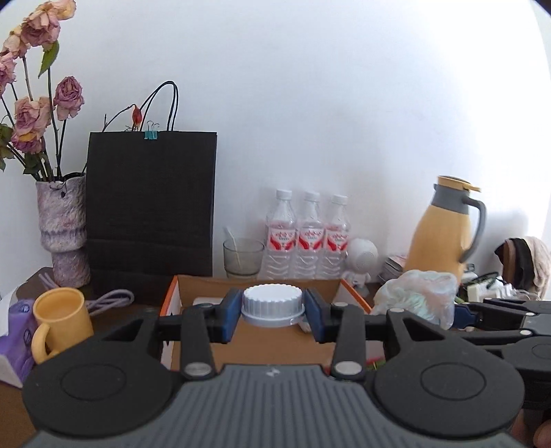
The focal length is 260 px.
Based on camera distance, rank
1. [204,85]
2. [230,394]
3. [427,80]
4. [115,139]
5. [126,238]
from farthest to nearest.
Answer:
[427,80]
[204,85]
[126,238]
[115,139]
[230,394]

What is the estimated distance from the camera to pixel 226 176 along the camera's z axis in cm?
52.7

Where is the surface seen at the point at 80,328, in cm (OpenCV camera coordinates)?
(-28.6, 14.4, 27.9)

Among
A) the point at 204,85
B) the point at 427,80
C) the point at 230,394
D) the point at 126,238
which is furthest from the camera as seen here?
the point at 427,80

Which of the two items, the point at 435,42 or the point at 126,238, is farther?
the point at 435,42

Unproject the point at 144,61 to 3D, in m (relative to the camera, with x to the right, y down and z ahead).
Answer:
(-0.281, -0.368, 0.415)

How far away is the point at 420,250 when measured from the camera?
46.4cm

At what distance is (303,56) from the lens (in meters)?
0.471

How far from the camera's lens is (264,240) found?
1.908 ft

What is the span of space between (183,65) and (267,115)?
0.714ft

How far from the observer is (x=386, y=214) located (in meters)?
0.617

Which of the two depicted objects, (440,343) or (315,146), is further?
(315,146)

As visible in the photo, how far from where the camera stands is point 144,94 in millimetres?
440

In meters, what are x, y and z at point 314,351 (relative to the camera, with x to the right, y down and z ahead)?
(0.066, 0.199, 0.390)

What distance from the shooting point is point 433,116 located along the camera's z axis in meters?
0.558

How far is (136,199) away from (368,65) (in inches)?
23.13

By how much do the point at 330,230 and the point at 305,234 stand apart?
2.34 inches

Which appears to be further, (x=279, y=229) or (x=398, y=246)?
(x=398, y=246)

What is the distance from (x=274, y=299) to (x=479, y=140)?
2.915 ft

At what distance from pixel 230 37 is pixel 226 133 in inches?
8.81

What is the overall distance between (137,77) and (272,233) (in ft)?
1.493

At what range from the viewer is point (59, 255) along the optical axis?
40.1cm

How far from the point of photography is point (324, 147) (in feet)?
1.780
